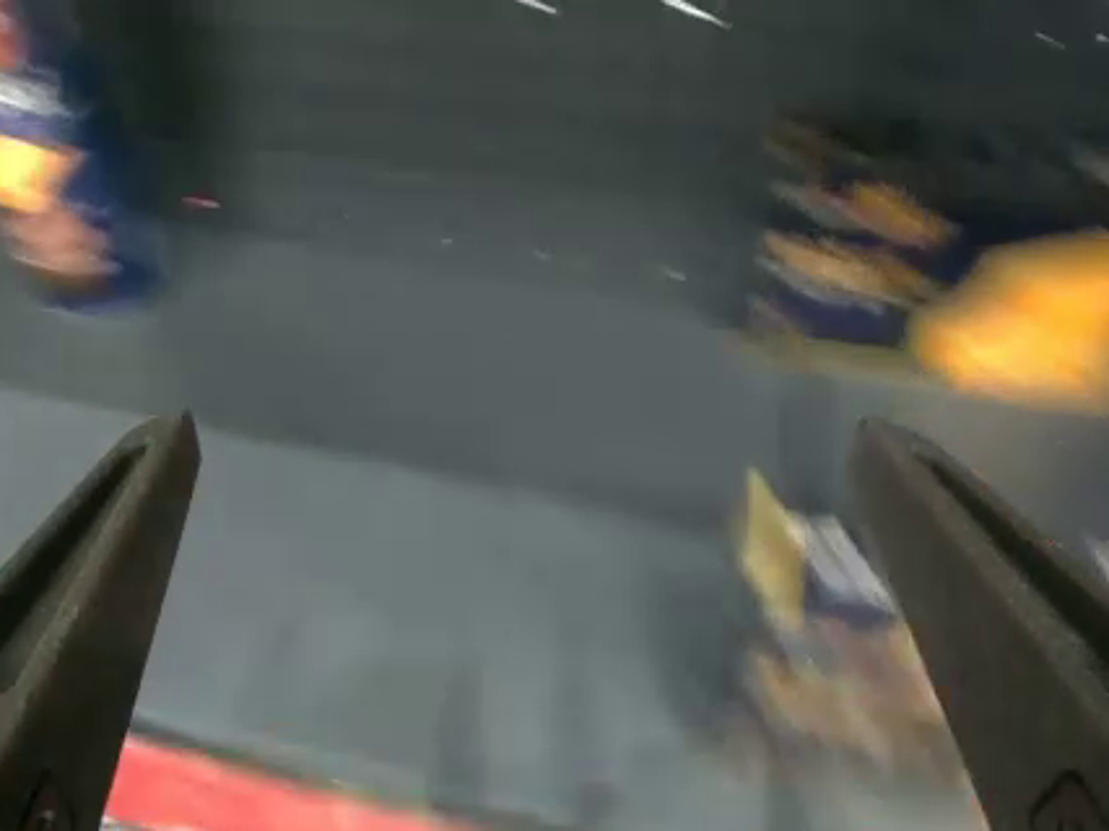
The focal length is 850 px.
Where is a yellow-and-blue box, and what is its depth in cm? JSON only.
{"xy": [1019, 299], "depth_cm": 37.4}
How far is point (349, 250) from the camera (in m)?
0.465
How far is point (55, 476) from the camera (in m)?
0.385
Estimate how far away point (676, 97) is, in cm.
39.9
